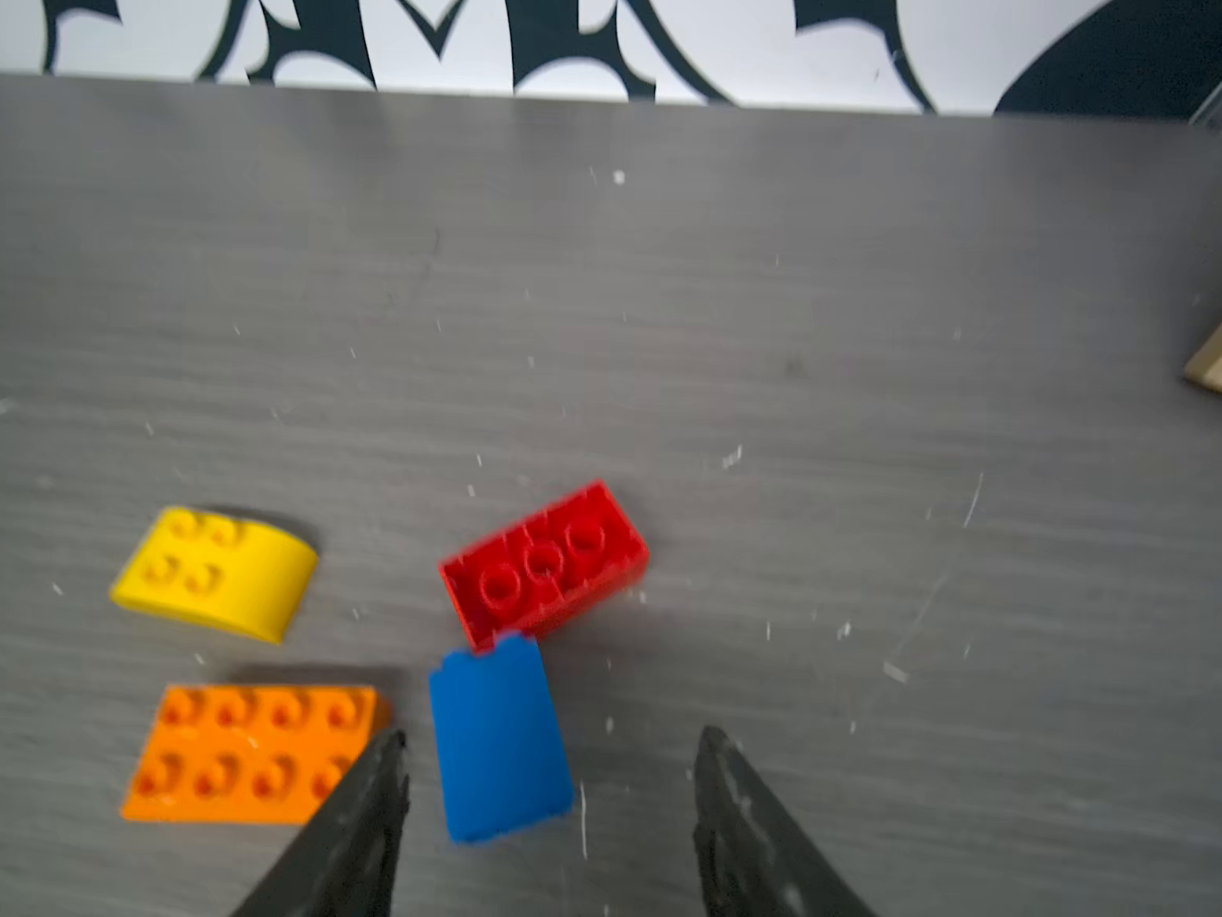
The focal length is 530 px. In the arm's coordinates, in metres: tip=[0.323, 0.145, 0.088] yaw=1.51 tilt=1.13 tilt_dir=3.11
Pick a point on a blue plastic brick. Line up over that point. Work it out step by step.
Blue plastic brick: pixel (508, 784)
Where the gripper would land: (570, 784)
Offset right in the image ≈ -0.015 m
Offset up in the image ≈ 0.000 m
Image right, in the arm's axes = (cos(yaw), sin(yaw)) = (cos(1.51), sin(1.51)) = (0.061, 0.998)
Image up, in the arm's axes = (-sin(yaw), cos(yaw)) = (-0.998, 0.061)
Move = offset right · image right + offset up · image up = -0.015 · (0.061, 0.998) + 0.000 · (-0.998, 0.061) = (-0.001, -0.015) m
Target = tip + move = (0.323, 0.145) + (-0.001, -0.015) = (0.322, 0.130) m
Length of the move = √((-0.001)² + (-0.015)²) = 0.015 m
Lined up to begin with (within 0.02 m)? 0.015 < 0.02, so yes
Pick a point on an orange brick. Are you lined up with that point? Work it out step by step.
Orange brick: pixel (251, 754)
Where the gripper would land: (570, 784)
Offset right in the image ≈ -0.086 m
Offset up in the image ≈ 0.008 m
Image right, in the arm's axes = (cos(yaw), sin(yaw)) = (cos(1.51), sin(1.51)) = (0.061, 0.998)
Image up, in the arm's axes = (-sin(yaw), cos(yaw)) = (-0.998, 0.061)
Move = offset right · image right + offset up · image up = -0.086 · (0.061, 0.998) + 0.008 · (-0.998, 0.061) = (-0.013, -0.085) m
Target = tip + move = (0.323, 0.145) + (-0.013, -0.085) = (0.310, 0.060) m
Length of the move = √((-0.013)² + (-0.085)²) = 0.086 m
Lined up (within 0.02 m)? 0.086 ≥ 0.02, so no
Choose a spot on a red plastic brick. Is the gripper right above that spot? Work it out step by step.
Red plastic brick: pixel (539, 571)
Where the gripper would land: (570, 784)
Offset right in the image ≈ -0.011 m
Offset up in the image ≈ 0.059 m
Image right, in the arm's axes = (cos(yaw), sin(yaw)) = (cos(1.51), sin(1.51)) = (0.061, 0.998)
Image up, in the arm's axes = (-sin(yaw), cos(yaw)) = (-0.998, 0.061)
Move = offset right · image right + offset up · image up = -0.011 · (0.061, 0.998) + 0.059 · (-0.998, 0.061) = (-0.060, -0.007) m
Target = tip + move = (0.323, 0.145) + (-0.060, -0.007) = (0.263, 0.138) m
Length of the move = √((-0.060)² + (-0.007)²) = 0.060 m
Lined up (within 0.02 m)? 0.060 ≥ 0.02, so no
